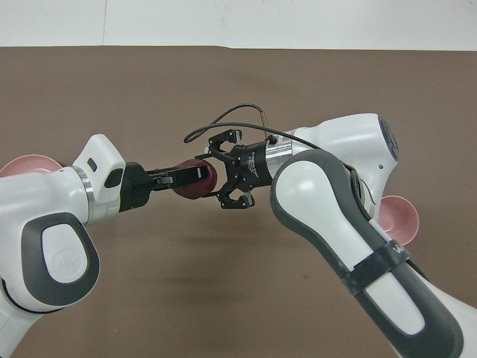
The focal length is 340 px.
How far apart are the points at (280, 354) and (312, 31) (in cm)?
84.2
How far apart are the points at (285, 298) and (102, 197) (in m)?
0.547
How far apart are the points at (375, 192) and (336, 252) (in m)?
0.135
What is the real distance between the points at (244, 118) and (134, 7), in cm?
44.1
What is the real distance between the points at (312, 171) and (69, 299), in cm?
32.7
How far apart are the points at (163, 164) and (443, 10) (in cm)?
88.8
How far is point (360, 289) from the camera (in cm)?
34.3
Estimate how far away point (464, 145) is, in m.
0.896
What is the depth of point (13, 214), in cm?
40.0
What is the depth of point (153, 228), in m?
0.859
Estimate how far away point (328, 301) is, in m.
0.845
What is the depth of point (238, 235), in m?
0.861
